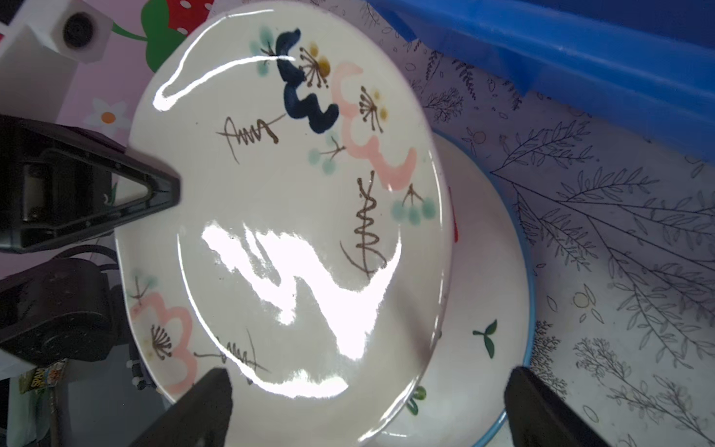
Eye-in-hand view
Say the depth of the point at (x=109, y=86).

515 mm.

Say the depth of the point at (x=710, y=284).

145 mm.

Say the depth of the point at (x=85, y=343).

334 mm.

